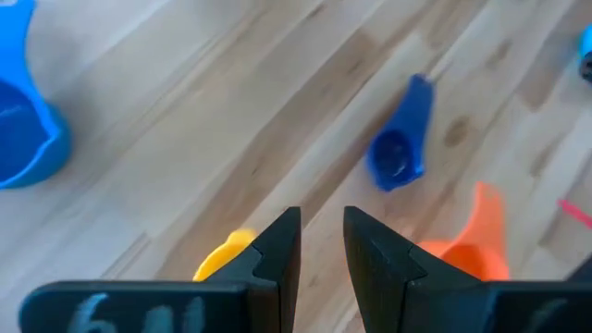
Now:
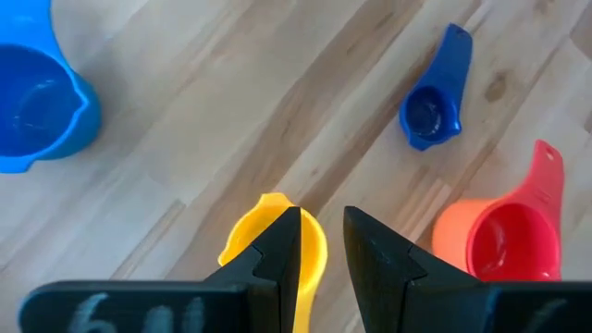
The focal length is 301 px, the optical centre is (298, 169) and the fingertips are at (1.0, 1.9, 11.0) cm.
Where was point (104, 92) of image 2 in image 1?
[75, 124]
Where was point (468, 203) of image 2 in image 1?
[428, 245]
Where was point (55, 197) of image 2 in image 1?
[16, 225]
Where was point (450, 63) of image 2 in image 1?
[414, 108]
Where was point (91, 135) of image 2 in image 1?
[57, 165]
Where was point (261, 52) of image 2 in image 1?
[237, 90]
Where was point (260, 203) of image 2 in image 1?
[228, 240]
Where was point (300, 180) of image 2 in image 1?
[270, 216]
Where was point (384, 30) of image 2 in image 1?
[356, 74]
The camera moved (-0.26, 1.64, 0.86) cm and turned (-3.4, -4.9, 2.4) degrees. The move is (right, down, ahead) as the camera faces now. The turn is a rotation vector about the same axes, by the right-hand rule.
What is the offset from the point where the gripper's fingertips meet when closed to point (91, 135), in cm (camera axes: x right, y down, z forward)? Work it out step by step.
Same point in image 1: (57, 165)
Lens distortion: small
Without the rotation = (57, 165) rotated by (3.4, 4.9, -2.4) degrees = (96, 157)
Disparity in y = 157 - 135 = 22 px
Pixels from centre = 157 - 169 = -12 px
Depth = (focal length * move down - pixels from centre * move ahead) / disparity = (301 * 1.64 - (-12) * 0.86) / 22 = (493.64 - (-10.32)) / 22 = 503.96 / 22 = 22.9 cm
Right of the camera: about -16.0 cm
Down from the camera: about -2.6 cm
Offset = (right, down, depth) - fingertips = (-16.0, -2.6, 22.9) - (1.0, 1.9, 11.0) = (-17.0, -4.5, 11.9) cm
Between the fingers? no
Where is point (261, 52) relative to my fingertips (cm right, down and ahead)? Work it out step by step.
Same point in image 1: (237, 90)
Lens distortion: small
Without the rotation = (237, 90) rotated by (3.4, 4.9, -2.4) degrees = (259, 74)
Disparity in y = 74 - 52 = 22 px
Pixels from centre = 74 - 169 = -95 px
Depth = (focal length * move down - pixels from centre * move ahead) / disparity = (301 * 1.64 - (-95) * 0.86) / 22 = (493.64 - (-81.7)) / 22 = 575.34 / 22 = 26.2 cm
Right of the camera = (x - centre x) * depth / focal length = (261 - 298) * 26.2 / 301 = -3.2 cm
Down from the camera = (y - centre y) * depth / focal length = (52 - 169) * 26.2 / 301 = -10.2 cm
Offset = (right, down, depth) - fingertips = (-3.2, -10.2, 26.2) - (1.0, 1.9, 11.0) = (-4.2, -12.1, 15.2) cm
Between the fingers? no
